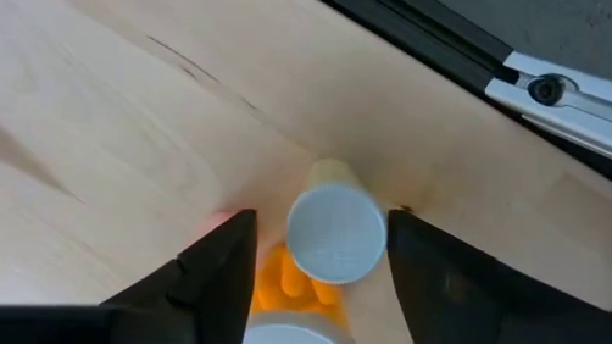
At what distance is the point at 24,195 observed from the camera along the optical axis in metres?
0.171

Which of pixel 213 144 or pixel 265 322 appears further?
pixel 213 144

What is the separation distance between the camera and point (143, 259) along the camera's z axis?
17.5 cm

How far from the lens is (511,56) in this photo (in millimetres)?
153

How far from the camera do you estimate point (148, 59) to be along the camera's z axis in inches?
6.25

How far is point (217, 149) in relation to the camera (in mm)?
165

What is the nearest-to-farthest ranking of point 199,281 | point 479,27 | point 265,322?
point 199,281
point 265,322
point 479,27

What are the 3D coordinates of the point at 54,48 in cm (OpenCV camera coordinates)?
(-10.5, -5.2, 15.9)

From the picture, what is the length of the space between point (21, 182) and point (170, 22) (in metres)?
0.098

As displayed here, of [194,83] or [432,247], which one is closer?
[432,247]

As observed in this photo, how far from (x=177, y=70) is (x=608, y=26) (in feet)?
0.571

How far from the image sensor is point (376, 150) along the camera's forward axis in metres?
0.163

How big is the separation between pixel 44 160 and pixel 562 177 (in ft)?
0.719

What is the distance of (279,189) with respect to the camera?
0.549ft

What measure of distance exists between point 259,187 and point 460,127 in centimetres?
8.6

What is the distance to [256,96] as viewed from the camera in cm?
16.1

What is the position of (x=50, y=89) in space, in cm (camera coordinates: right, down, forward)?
(-10.9, -3.5, 16.2)
